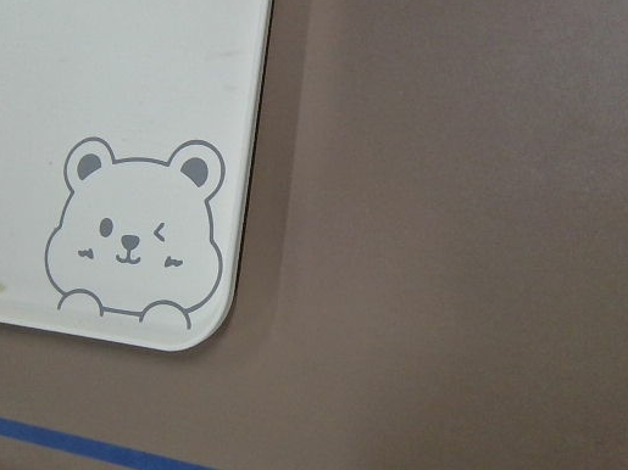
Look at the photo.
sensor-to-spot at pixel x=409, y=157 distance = 275 millimeters
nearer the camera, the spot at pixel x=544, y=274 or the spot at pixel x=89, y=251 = The spot at pixel x=544, y=274
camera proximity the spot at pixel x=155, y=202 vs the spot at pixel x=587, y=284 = The spot at pixel x=587, y=284
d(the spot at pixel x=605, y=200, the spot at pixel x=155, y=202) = 228 millimeters
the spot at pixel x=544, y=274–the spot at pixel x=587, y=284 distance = 18 millimeters
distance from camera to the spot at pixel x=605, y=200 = 244 millimeters
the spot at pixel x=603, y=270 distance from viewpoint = 240 millimeters
